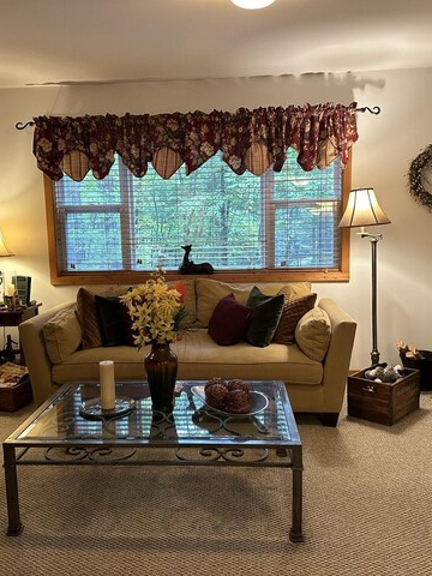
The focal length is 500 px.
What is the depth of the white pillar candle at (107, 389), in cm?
237.9
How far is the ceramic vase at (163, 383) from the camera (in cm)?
239.5
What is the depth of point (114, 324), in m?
3.449
